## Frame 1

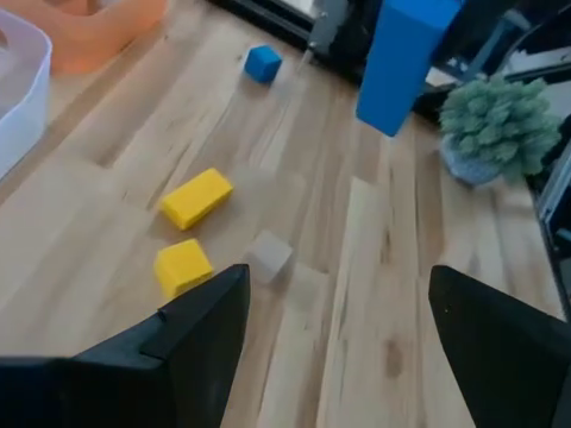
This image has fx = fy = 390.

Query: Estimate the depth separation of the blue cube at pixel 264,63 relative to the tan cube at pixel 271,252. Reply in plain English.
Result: 153 mm more distance.
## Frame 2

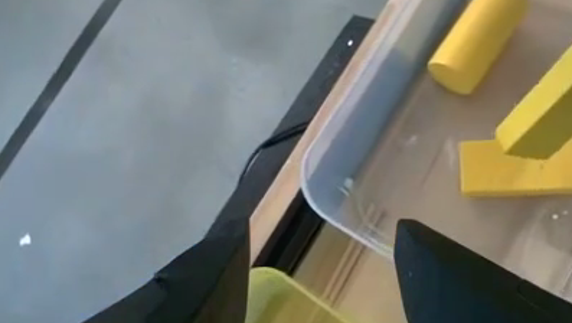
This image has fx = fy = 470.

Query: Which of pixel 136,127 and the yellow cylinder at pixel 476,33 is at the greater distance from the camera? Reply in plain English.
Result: pixel 136,127
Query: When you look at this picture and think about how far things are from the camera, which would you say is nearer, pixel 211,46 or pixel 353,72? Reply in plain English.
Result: Pixel 353,72 is in front.
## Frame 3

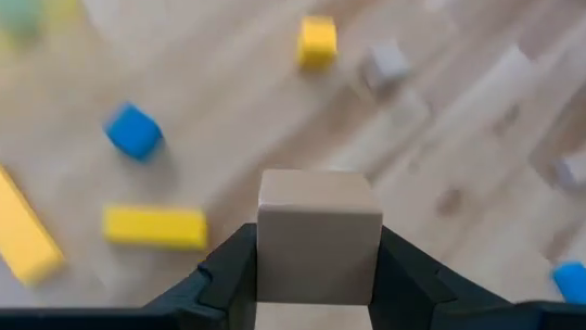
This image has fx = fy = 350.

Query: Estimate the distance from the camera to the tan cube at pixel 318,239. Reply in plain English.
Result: The tan cube at pixel 318,239 sits about 88 mm away.
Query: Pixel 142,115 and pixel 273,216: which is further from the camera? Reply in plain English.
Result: That would be pixel 142,115.
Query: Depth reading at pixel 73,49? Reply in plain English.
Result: The depth is 299 mm.
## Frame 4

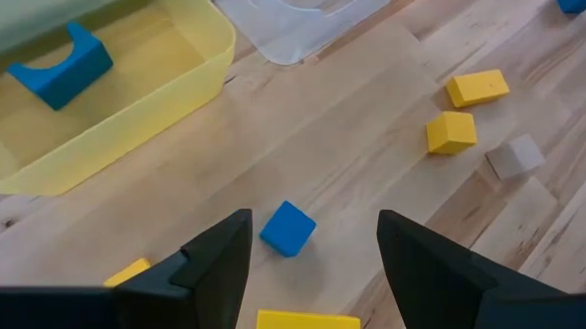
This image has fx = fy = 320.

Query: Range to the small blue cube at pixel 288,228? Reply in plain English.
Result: It's about 232 mm away.
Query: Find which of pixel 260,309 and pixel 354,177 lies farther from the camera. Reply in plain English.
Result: Pixel 354,177, by depth.
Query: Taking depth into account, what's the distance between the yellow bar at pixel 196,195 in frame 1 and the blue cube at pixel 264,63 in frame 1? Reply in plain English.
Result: Around 218 mm, point to point.
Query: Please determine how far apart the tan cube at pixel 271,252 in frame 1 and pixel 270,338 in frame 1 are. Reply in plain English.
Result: I'd say 68 mm.
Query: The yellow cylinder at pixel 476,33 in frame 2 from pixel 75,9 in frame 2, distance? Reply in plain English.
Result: It's about 1761 mm.
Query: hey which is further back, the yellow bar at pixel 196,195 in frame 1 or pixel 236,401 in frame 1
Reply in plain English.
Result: The farther one is the yellow bar at pixel 196,195 in frame 1.
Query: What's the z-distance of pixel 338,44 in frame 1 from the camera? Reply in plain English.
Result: Approximately 560 mm.
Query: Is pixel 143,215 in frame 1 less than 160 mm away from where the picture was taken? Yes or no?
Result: no
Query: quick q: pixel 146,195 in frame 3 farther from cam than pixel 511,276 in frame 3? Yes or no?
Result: no
